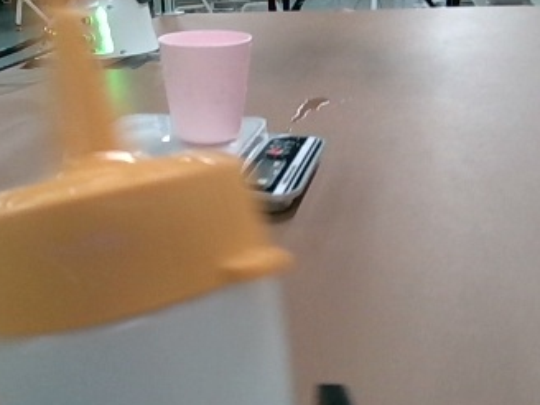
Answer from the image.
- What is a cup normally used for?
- A cup is normally used for holding drinks or other liquids.
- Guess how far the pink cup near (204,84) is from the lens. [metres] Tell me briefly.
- 0.49 m.
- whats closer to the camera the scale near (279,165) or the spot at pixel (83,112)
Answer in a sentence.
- Pretty sure it's the spot at pixel (83,112).
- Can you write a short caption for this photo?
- A workspace table with a few items on it and a small wet spot on its surface.
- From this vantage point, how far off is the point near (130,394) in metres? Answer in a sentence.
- I'd say 0.11 m.
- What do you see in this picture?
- I see a pink cup on a small digital scale on a brown table, with a blurry white container with an orange-yellow top close to the camera.
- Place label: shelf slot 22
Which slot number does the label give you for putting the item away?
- Slot 22
